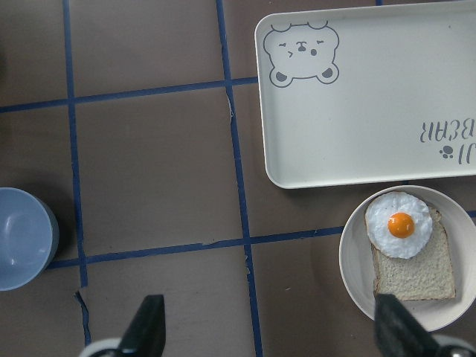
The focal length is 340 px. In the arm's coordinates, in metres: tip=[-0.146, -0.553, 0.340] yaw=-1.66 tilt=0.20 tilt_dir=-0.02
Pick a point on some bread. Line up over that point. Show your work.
Bread: pixel (422, 277)
Going straight down, the gripper lands at: (252, 242)
Error right in the image ≈ 0.232 m
Error up in the image ≈ -0.048 m
Image right, in the arm's axes = (cos(yaw), sin(yaw)) = (cos(-1.66), sin(-1.66)) = (-0.089, -0.996)
Image up, in the arm's axes = (-sin(yaw), cos(yaw)) = (0.996, -0.089)
Move = error right * image right + error up * image up = 0.232 * (-0.089, -0.996) + (-0.048) * (0.996, -0.089) = (-0.068, -0.227) m
Goal = tip + move = (-0.146, -0.553) + (-0.068, -0.227) = (-0.214, -0.780) m
Distance to move = sqrt((-0.068)^2 + (-0.227)^2) = 0.237 m
Lined up before moving (within 0.02 m)? 0.237 >= 0.02, so no
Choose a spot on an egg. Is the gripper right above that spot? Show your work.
Egg: pixel (399, 223)
Going straight down, the gripper lands at: (252, 242)
Error right in the image ≈ 0.197 m
Error up in the image ≈ 0.027 m
Image right, in the arm's axes = (cos(yaw), sin(yaw)) = (cos(-1.66), sin(-1.66)) = (-0.089, -0.996)
Image up, in the arm's axes = (-sin(yaw), cos(yaw)) = (0.996, -0.089)
Move = error right * image right + error up * image up = 0.197 * (-0.089, -0.996) + 0.027 * (0.996, -0.089) = (0.009, -0.199) m
Goal = tip + move = (-0.146, -0.553) + (0.009, -0.199) = (-0.137, -0.752) m
Distance to move = sqrt(0.009^2 + (-0.199)^2) = 0.199 m
Lined up (within 0.02 m)? 0.199 >= 0.02, so no
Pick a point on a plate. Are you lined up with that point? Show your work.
Plate: pixel (435, 314)
Going straight down, the gripper lands at: (252, 242)
Error right in the image ≈ 0.251 m
Error up in the image ≈ -0.099 m
Image right, in the arm's axes = (cos(yaw), sin(yaw)) = (cos(-1.66), sin(-1.66)) = (-0.089, -0.996)
Image up, in the arm's axes = (-sin(yaw), cos(yaw)) = (0.996, -0.089)
Move = error right * image right + error up * image up = 0.251 * (-0.089, -0.996) + (-0.099) * (0.996, -0.089) = (-0.121, -0.241) m
Goal = tip + move = (-0.146, -0.553) + (-0.121, -0.241) = (-0.267, -0.794) m
Distance to move = sqrt((-0.121)^2 + (-0.241)^2) = 0.270 m
Lined up (within 0.02 m)? 0.270 >= 0.02, so no
